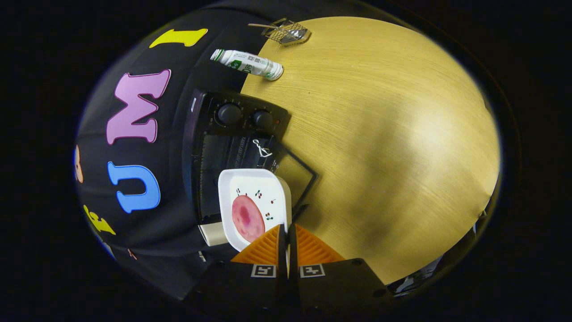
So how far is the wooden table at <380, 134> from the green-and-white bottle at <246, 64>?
It's about 32.7 centimeters.
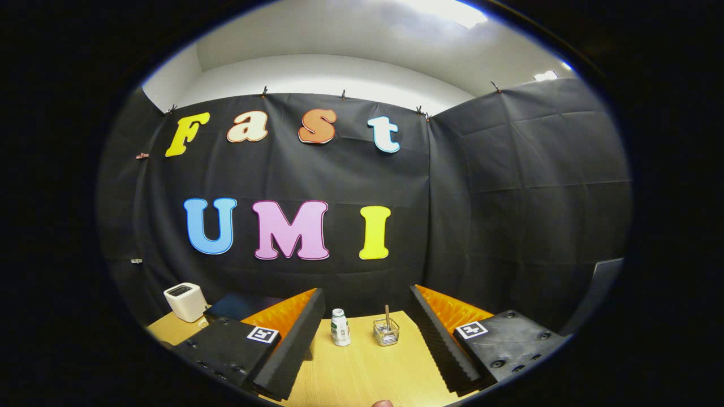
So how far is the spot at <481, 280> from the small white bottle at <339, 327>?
It's about 70.9 centimeters.
